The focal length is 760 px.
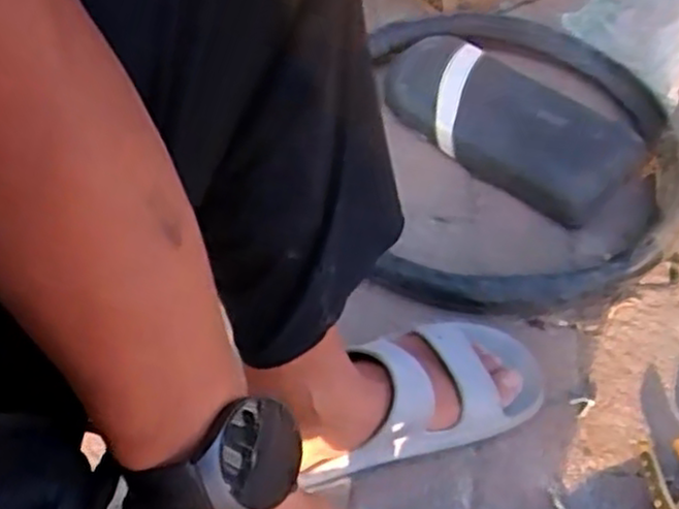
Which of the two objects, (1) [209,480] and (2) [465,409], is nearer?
(1) [209,480]

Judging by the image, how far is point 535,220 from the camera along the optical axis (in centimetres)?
79.9

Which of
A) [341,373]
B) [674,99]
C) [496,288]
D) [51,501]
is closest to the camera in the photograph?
[51,501]

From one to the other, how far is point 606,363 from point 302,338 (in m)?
0.335

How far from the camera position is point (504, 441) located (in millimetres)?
662

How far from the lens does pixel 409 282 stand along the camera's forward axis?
72.5cm

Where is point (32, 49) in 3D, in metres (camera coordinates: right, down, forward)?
(-0.095, -0.063, 0.240)

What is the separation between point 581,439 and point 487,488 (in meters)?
0.096

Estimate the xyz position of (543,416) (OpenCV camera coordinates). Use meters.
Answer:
(0.183, 0.145, 0.672)

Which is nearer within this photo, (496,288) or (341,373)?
(341,373)

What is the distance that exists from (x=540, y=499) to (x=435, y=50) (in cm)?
52.4

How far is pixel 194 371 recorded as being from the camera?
0.297 metres

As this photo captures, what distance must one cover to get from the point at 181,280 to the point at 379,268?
45.1 centimetres

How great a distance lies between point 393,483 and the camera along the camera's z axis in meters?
0.641

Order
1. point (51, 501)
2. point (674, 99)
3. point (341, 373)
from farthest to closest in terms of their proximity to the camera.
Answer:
point (674, 99) → point (341, 373) → point (51, 501)

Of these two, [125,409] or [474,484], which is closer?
[125,409]

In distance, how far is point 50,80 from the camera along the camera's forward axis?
0.797 ft

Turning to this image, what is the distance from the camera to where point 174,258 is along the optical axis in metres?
0.292

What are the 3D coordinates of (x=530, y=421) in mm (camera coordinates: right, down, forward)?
(170, 148, 666)

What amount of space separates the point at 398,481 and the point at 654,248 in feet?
1.099

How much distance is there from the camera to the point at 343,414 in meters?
0.575

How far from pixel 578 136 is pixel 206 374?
0.614m

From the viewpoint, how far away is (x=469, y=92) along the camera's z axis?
34.08 inches
